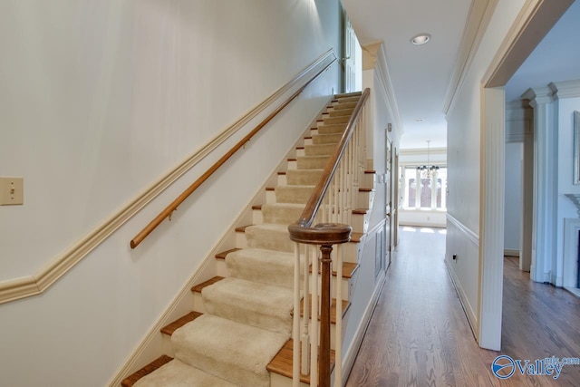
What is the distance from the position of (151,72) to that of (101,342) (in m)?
1.51

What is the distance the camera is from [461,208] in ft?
10.2

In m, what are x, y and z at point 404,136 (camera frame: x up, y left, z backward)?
(1.58, -3.17, -7.18)

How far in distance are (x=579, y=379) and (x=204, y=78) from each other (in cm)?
337

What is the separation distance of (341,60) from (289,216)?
14.3ft

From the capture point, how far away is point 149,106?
5.15 ft

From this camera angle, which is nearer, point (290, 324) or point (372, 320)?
point (290, 324)

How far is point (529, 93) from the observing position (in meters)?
3.56

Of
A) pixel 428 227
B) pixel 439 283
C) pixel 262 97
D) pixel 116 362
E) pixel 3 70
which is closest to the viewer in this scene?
pixel 3 70

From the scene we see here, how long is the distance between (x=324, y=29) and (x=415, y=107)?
204cm

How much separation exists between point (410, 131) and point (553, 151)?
3.33 meters

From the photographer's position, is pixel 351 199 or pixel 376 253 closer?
pixel 351 199

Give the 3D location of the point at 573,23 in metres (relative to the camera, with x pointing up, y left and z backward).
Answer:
(1.34, -2.23, -2.04)

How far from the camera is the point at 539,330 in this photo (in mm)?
2371

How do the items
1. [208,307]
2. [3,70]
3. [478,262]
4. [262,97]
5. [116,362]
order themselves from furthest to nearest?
1. [262,97]
2. [478,262]
3. [208,307]
4. [116,362]
5. [3,70]

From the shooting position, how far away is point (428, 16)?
214cm

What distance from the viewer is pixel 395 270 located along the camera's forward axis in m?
4.13

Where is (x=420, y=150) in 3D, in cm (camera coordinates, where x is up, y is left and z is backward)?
(150, -462, -919)

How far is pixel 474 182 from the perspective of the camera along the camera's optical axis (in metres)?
2.44

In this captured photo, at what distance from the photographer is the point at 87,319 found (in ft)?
4.18

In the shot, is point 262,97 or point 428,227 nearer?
point 262,97

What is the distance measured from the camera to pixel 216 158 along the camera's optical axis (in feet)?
6.77

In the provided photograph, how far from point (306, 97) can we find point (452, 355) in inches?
124
